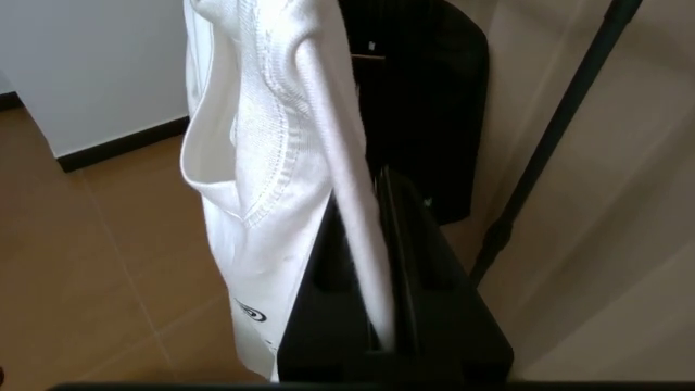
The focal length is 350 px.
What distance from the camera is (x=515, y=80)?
688mm

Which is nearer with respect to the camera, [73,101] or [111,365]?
[111,365]

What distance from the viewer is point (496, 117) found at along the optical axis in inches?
29.98

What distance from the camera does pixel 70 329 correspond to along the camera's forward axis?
3.693 ft

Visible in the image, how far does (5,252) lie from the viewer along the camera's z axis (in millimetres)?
1305

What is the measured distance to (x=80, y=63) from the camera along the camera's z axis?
1.479 meters

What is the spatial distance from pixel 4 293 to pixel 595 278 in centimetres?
177.5

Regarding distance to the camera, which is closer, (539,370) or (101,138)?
(539,370)

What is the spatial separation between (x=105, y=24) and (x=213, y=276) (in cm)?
115.3

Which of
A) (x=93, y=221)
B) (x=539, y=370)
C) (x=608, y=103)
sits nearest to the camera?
(x=608, y=103)

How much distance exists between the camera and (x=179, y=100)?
176.8cm

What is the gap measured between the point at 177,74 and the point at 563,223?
1732 mm

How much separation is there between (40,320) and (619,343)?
64.87 inches

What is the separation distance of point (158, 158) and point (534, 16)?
1744 mm

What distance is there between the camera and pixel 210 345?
114.6 centimetres

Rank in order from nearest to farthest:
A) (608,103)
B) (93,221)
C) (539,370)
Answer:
(608,103) → (539,370) → (93,221)

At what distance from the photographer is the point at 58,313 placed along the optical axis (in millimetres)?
1159

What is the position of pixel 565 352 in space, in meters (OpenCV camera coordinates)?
(0.540, 0.387, 0.852)

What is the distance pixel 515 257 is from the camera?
86.2 cm

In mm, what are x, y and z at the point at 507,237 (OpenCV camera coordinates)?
(243, 62, 526)

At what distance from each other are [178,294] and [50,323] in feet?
1.296

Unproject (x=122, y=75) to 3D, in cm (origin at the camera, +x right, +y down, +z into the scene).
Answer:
(-103.9, -55.9, 158.6)

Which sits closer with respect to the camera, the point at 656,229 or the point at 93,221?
the point at 656,229
